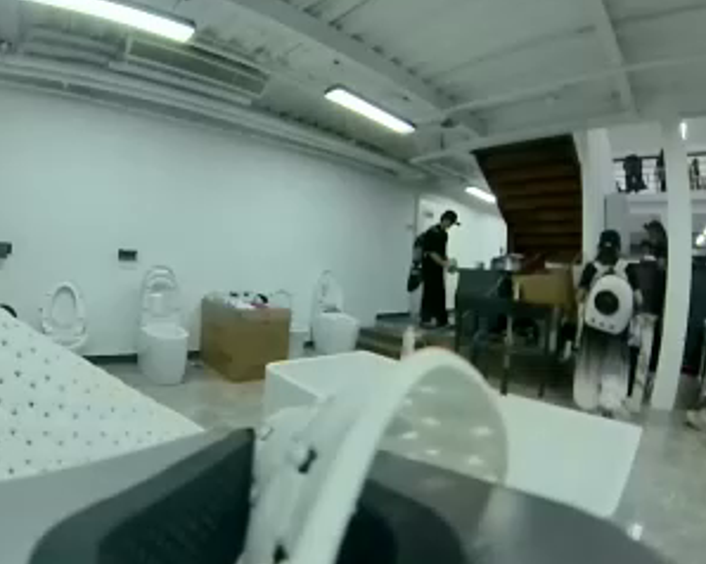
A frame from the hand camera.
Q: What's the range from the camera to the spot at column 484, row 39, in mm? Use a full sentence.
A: The spot at column 484, row 39 appears at a camera distance of 2491 mm.
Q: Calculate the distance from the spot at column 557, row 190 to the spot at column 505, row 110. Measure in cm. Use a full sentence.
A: Between the spot at column 557, row 190 and the spot at column 505, row 110, the distance is 151.1 cm.
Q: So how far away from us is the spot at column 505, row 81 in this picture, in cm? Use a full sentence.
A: Seen from the camera, the spot at column 505, row 81 lies at a depth of 313.8 cm.
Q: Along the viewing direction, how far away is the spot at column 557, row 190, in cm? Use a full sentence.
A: The depth of the spot at column 557, row 190 is 461.5 cm.
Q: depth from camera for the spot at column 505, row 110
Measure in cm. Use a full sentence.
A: Relative to the camera, the spot at column 505, row 110 sits at a depth of 374.9 cm.
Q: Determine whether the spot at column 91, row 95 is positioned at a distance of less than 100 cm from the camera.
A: No
